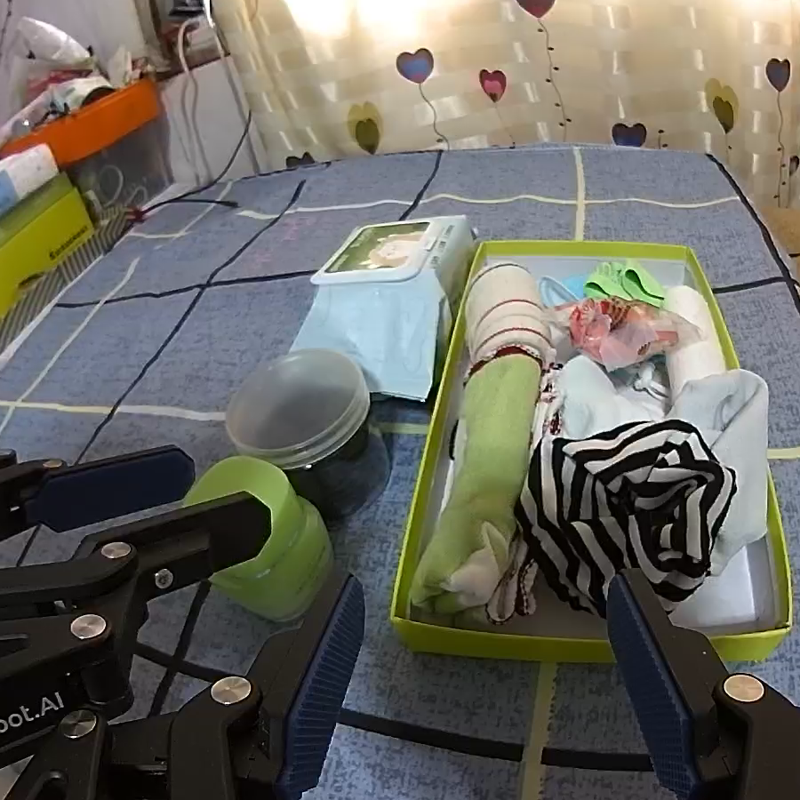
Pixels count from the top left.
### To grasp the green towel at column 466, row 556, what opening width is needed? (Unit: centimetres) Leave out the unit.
2.6

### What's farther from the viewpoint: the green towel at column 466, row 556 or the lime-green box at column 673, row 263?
lime-green box

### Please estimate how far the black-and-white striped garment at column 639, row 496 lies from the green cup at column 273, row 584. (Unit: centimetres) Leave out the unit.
14.8

